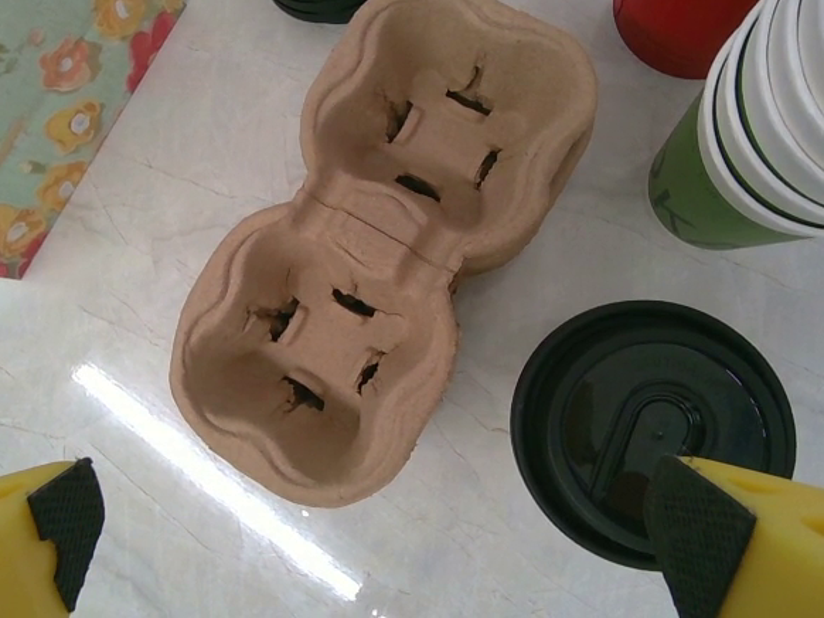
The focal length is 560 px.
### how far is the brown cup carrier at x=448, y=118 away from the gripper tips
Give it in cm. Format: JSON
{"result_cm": 20}

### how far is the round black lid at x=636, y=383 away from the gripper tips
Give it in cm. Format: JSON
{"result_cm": 12}

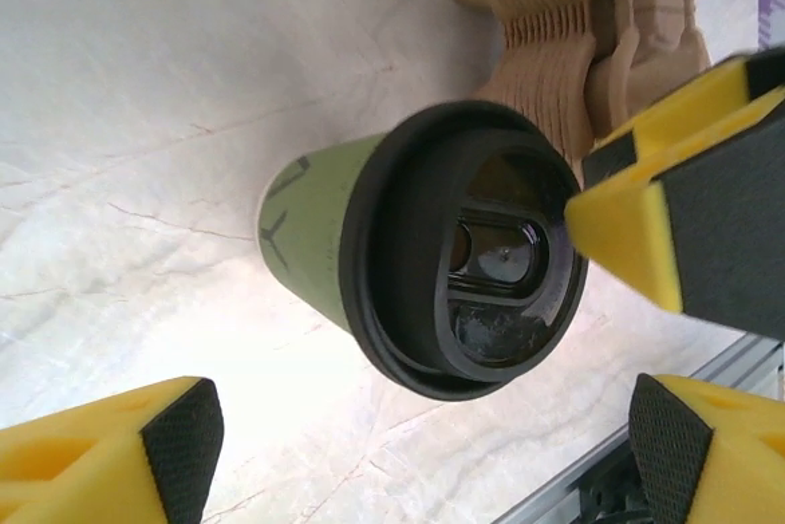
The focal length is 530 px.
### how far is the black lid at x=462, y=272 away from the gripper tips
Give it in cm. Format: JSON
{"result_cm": 5}

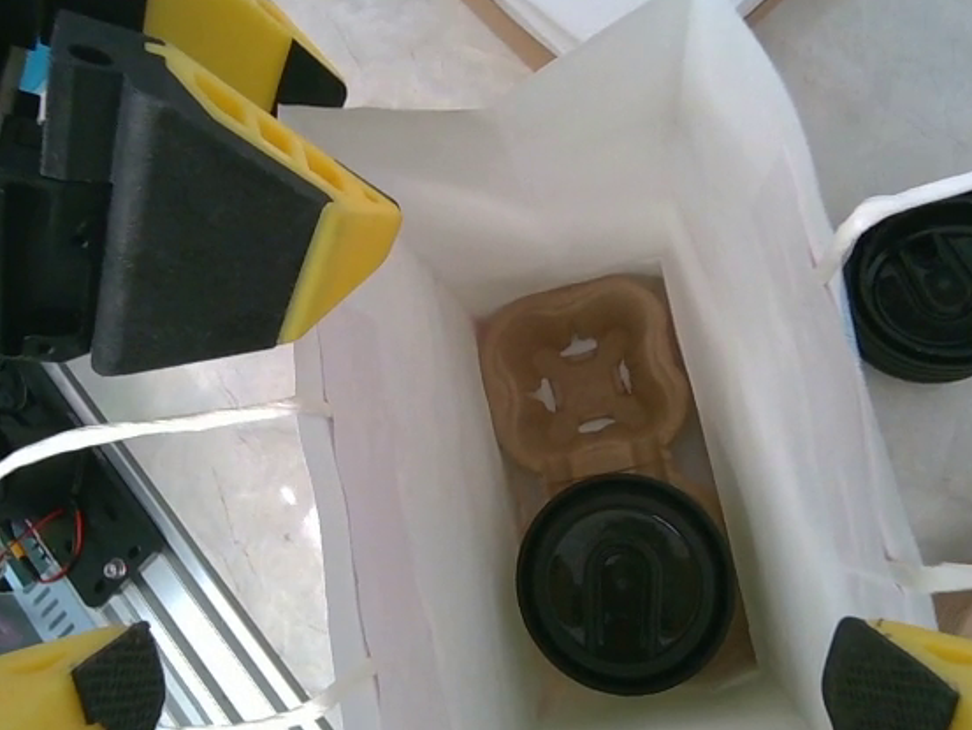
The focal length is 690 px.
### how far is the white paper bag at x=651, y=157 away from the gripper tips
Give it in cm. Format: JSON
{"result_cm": 18}

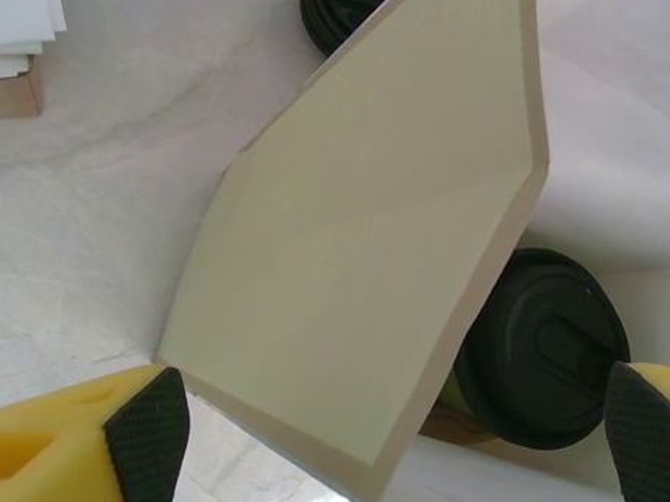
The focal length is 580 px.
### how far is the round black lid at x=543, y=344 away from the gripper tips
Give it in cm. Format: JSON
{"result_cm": 18}

